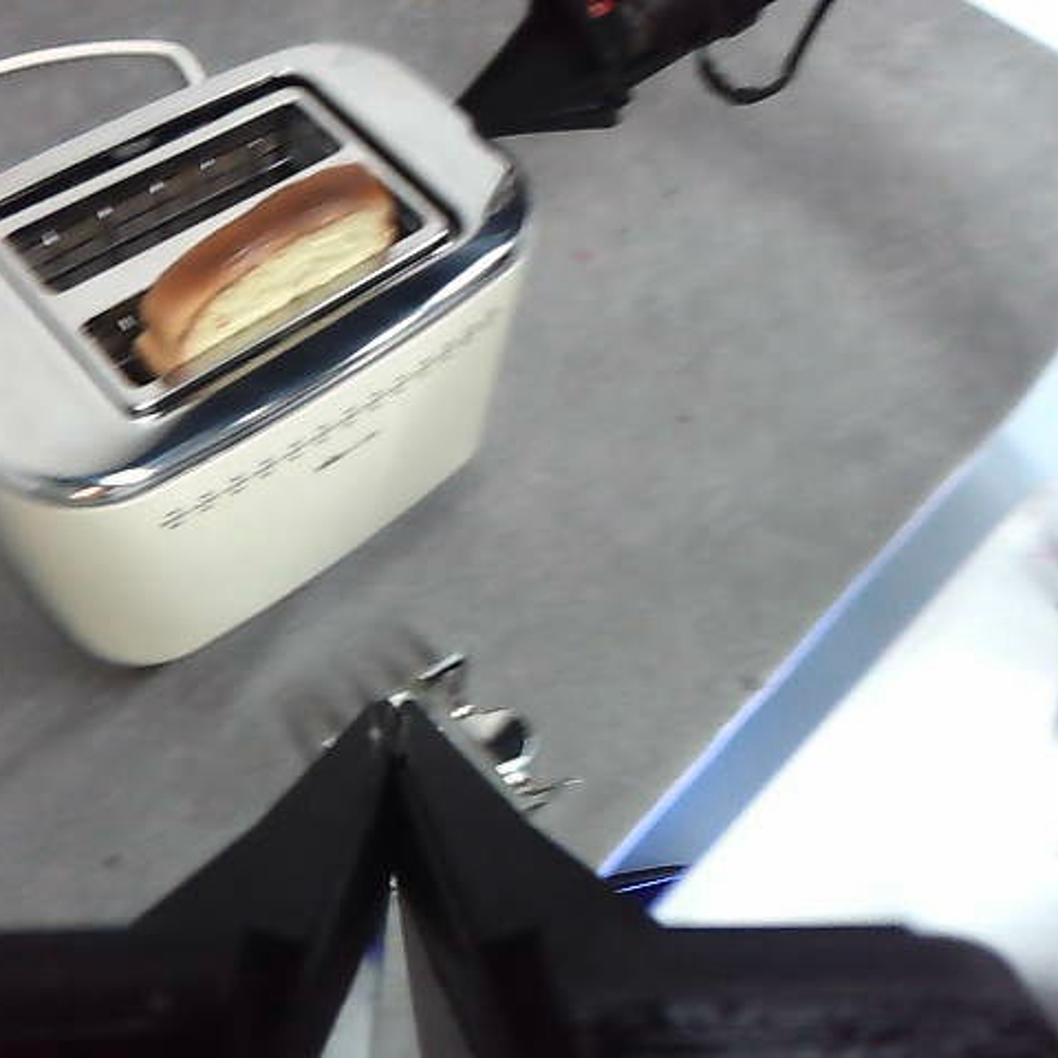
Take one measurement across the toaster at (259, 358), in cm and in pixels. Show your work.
Real size ~ 21.7 cm
Edge pixels: (106, 124), (372, 532)
Size in pixels = sqrt((372 - 106)**2 + (532 - 124)**2) = 487 px
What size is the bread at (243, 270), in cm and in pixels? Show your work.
Real size ~ 10.2 cm
Edge pixels: (144, 327), (386, 189)
Size in pixels = sqrt((386 - 144)**2 + (327 - 189)**2) = 279 px
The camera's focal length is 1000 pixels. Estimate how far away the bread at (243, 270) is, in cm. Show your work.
Distance = focal length * real size / size in pixels = 1000 * 10.2 / 279 = 36.6 cm
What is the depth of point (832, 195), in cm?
68.4
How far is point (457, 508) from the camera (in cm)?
54.7
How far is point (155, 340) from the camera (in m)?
0.347
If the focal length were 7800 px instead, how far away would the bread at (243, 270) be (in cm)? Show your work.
Distance = focal length * real size / size in pixels = 7800 * 10.2 / 279 = 285.2 cm
